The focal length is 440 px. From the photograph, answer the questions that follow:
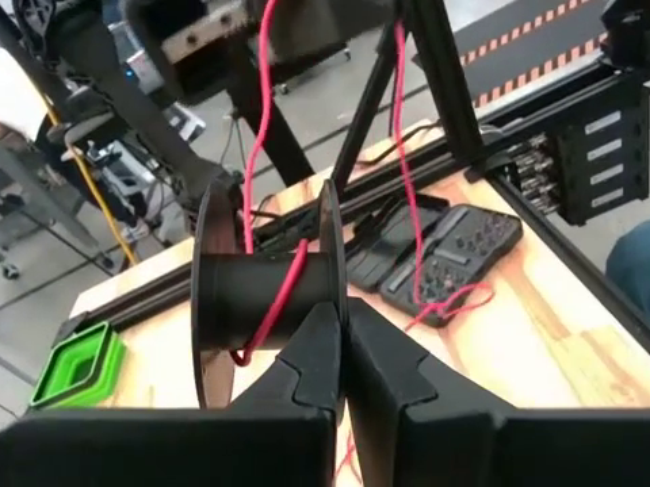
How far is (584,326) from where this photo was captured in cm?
39.4

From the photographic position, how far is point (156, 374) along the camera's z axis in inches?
23.31

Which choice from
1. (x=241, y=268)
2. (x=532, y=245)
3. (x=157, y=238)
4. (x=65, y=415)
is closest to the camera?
(x=65, y=415)

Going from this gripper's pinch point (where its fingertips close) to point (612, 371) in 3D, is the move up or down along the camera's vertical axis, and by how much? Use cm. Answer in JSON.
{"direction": "down", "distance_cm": 8.2}

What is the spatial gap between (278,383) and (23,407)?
8.093ft

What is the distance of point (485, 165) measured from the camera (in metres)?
0.601

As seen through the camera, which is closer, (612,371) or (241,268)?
(241,268)

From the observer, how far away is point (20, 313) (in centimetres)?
269.9

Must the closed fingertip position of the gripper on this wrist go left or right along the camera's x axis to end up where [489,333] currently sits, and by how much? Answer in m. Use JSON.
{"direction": "right", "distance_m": 0.153}

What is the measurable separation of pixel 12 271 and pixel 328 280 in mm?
3891

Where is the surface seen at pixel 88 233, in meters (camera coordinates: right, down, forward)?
(-1.457, -0.063, 2.614)

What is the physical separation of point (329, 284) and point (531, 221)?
45.8 centimetres

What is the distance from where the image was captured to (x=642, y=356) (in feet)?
1.172

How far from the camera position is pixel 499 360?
1.326 ft

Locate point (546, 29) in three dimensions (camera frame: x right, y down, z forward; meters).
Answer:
(1.156, -1.125, 2.358)

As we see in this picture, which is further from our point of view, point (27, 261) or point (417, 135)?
point (27, 261)

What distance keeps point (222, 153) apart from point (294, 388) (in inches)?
119.52

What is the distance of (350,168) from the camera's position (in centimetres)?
59.9

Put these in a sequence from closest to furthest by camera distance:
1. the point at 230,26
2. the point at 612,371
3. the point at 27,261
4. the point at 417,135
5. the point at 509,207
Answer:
the point at 230,26
the point at 612,371
the point at 509,207
the point at 417,135
the point at 27,261

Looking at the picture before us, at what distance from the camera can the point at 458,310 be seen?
1.501 feet

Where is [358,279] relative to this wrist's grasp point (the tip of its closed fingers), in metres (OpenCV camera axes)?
(0.036, 0.024, 0.433)

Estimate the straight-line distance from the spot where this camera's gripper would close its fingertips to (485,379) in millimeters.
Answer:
334

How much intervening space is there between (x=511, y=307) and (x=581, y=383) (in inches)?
3.74

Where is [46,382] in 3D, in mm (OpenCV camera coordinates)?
(-413, 206, 621)

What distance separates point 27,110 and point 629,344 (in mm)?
2432

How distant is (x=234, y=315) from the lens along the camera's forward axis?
116 millimetres

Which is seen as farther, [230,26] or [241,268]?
[230,26]
